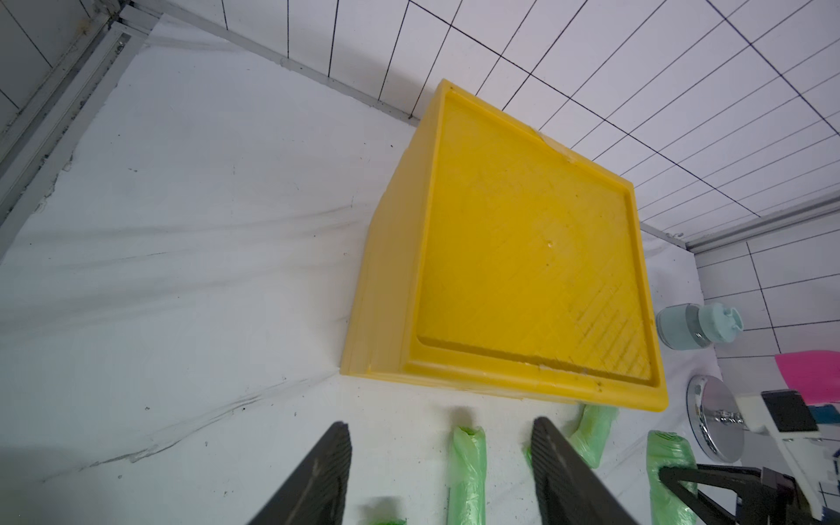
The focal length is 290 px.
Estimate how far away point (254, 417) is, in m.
0.283
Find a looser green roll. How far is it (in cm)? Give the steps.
Location: (468, 451)
Endpoints: (449, 475), (486, 476)
Size in the image = √((486 − 449)² + (476 − 475)²) = 37 px
Real size ≈ 4.1 cm
Depth = focal length × real size ÷ size in the image = 290 × 4.1 ÷ 37 = 32.1 cm
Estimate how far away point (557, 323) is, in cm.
19.1
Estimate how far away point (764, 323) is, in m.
0.642
